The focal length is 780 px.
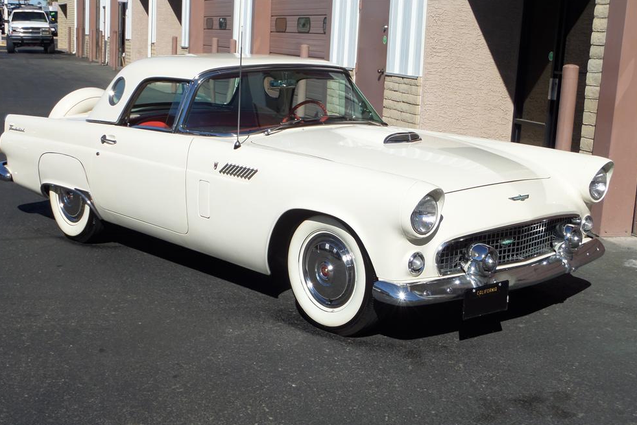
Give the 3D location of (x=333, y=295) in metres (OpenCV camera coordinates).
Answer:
(0.08, 0.45, 4.18)

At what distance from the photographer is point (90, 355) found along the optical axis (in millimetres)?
3863

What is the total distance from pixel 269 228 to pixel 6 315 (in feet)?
5.18

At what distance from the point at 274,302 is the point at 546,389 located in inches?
69.1

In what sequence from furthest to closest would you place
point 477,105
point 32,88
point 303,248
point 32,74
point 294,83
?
point 32,74 → point 32,88 → point 477,105 → point 294,83 → point 303,248

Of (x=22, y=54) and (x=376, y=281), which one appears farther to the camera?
(x=22, y=54)

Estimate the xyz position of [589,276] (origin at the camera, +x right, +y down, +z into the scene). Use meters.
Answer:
(1.94, 0.45, 5.55)

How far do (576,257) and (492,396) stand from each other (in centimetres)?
124

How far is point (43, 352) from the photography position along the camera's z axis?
3890 millimetres

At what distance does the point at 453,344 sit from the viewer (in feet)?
13.5

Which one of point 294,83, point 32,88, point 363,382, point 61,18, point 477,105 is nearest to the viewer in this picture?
point 363,382

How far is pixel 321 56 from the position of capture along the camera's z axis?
1210 centimetres

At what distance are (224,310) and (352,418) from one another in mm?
1508

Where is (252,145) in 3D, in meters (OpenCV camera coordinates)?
(-0.40, -0.40, 4.62)

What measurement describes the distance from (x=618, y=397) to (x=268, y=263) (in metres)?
1.95

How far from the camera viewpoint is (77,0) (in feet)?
133

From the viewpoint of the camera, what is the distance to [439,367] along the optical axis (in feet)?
12.5

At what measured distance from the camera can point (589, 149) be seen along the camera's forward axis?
22.3 ft

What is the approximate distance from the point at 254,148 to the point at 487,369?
1.78 meters

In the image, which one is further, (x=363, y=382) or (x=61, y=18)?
(x=61, y=18)

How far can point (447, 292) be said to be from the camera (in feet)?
12.3

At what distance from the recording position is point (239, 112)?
4.56m

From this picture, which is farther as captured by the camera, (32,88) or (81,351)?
(32,88)
